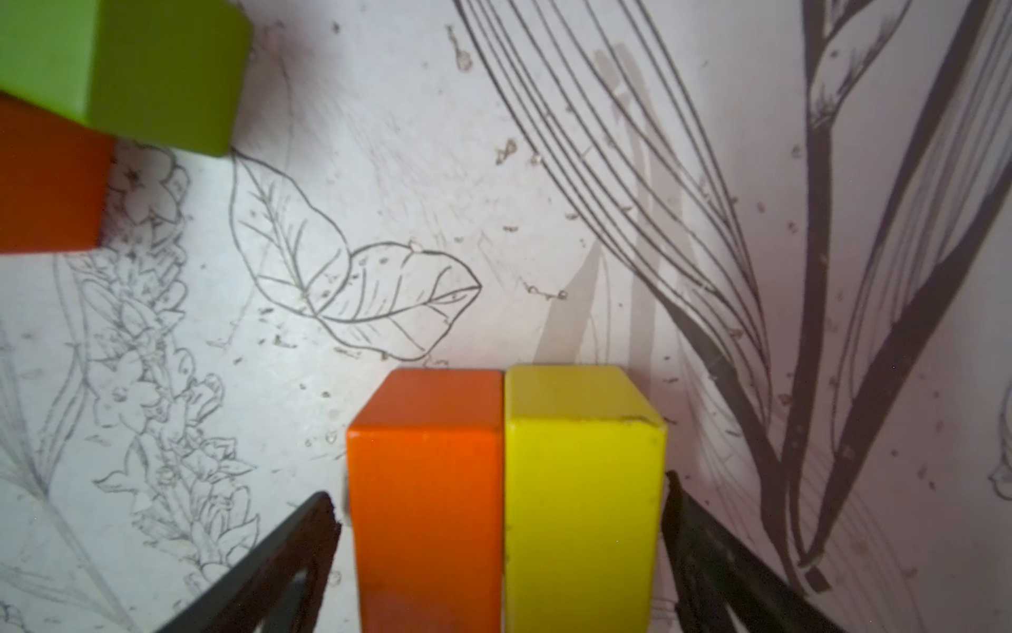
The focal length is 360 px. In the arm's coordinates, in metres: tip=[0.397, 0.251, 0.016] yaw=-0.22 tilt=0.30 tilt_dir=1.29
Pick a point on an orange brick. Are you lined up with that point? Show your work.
Orange brick: pixel (427, 429)
Where the gripper would land: (500, 512)
Error right in the picture ≈ -0.014 m
Error up in the picture ≈ 0.034 m
Picture right, in the arm's axes = (cos(yaw), sin(yaw)) = (cos(-0.22), sin(-0.22)) = (0.976, -0.218)
Picture up, in the arm's axes = (-sin(yaw), cos(yaw)) = (0.218, 0.976)
Move = error right × picture right + error up × picture up = -0.014 × (0.976, -0.218) + 0.034 × (0.218, 0.976) = (-0.006, 0.036) m
Goal = tip + move = (0.397, 0.251) + (-0.006, 0.036) = (0.391, 0.287) m
Length of the move = √((-0.006)² + 0.036²) = 0.036 m
Lined up (within 0.02 m)? 0.036 ≥ 0.02, so no
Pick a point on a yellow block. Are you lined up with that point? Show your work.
Yellow block: pixel (585, 429)
Where the gripper would land: (500, 512)
Error right in the picture ≈ 0.015 m
Error up in the picture ≈ 0.035 m
Picture right, in the arm's axes = (cos(yaw), sin(yaw)) = (cos(-0.22), sin(-0.22)) = (0.976, -0.218)
Picture up, in the arm's axes = (-sin(yaw), cos(yaw)) = (0.218, 0.976)
Move = error right × picture right + error up × picture up = 0.015 × (0.976, -0.218) + 0.035 × (0.218, 0.976) = (0.022, 0.031) m
Goal = tip + move = (0.397, 0.251) + (0.022, 0.031) = (0.419, 0.282) m
Length of the move = √(0.022² + 0.031²) = 0.038 m
Lined up (within 0.02 m)? 0.038 ≥ 0.02, so no
